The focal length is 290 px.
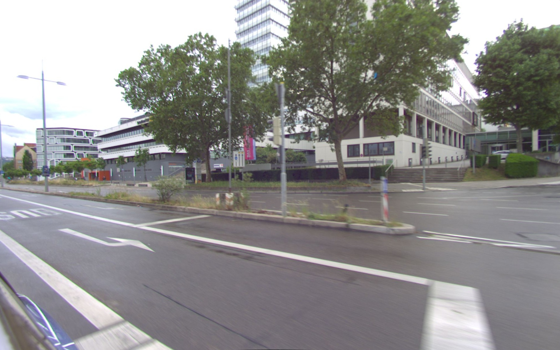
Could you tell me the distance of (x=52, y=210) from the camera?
59.9ft

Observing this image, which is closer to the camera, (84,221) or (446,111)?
(84,221)

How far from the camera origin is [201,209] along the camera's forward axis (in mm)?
13074

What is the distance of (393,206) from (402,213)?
8.36 ft

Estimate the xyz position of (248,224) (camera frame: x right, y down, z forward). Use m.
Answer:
(-0.91, 1.67, 9.91)

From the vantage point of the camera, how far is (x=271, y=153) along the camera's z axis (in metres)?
49.9

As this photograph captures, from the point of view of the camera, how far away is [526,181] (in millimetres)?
24856

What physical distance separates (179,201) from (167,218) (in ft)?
5.77

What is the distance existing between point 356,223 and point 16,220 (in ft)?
51.0

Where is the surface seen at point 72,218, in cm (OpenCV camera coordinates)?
(-954, 204, 1366)

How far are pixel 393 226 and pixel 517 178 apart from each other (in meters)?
26.3

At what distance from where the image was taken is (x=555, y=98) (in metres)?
29.3

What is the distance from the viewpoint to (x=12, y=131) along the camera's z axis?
198ft

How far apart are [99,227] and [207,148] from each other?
80.2ft

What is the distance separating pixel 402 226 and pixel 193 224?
6.95 metres

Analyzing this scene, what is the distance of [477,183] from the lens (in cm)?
2522

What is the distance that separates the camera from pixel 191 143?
3619cm

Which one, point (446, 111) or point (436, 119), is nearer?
point (436, 119)

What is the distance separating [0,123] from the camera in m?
59.1

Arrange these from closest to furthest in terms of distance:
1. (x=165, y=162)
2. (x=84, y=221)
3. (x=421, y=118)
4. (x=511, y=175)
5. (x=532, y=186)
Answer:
(x=84, y=221)
(x=532, y=186)
(x=511, y=175)
(x=421, y=118)
(x=165, y=162)

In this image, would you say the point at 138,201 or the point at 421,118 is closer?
the point at 138,201

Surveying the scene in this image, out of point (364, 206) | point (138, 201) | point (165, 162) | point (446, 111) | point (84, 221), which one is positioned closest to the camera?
point (84, 221)

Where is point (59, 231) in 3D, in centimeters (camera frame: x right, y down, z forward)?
(-758, 195, 1020)
